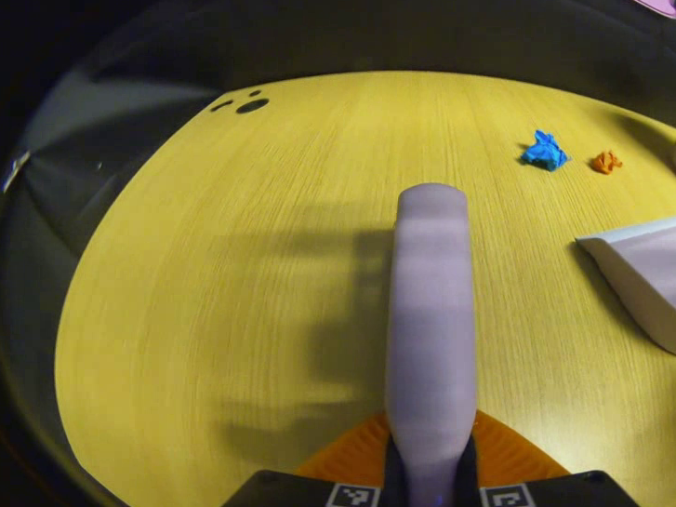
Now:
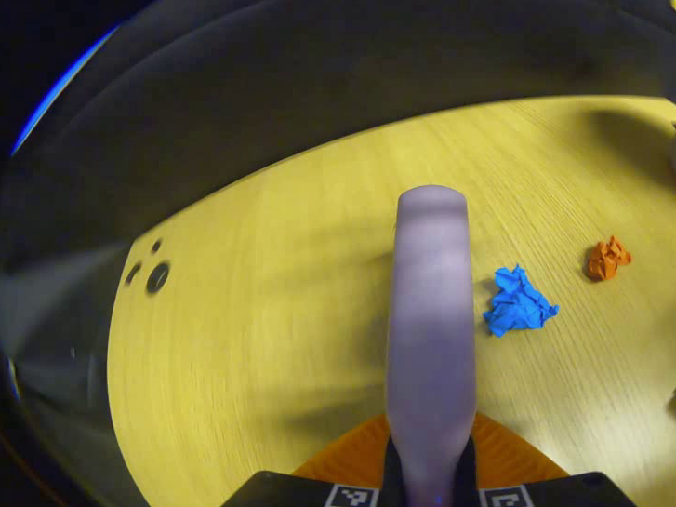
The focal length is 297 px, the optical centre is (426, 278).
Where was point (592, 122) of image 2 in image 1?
[619, 120]
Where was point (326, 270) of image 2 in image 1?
[418, 118]
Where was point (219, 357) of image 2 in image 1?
[305, 142]
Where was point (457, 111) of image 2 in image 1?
[527, 84]
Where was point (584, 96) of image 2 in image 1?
[617, 106]
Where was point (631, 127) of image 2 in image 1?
[646, 131]
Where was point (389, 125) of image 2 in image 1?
[477, 76]
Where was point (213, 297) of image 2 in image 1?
[314, 116]
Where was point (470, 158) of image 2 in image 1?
[528, 104]
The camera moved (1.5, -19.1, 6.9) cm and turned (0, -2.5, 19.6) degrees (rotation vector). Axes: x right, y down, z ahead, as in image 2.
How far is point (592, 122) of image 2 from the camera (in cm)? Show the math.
Same point in image 1: (619, 120)
Lens distortion: too large to triangulate
Depth ~ 29.7 cm
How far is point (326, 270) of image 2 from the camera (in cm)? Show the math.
Same point in image 1: (418, 118)
Lens distortion: too large to triangulate
Depth ~ 23.4 cm
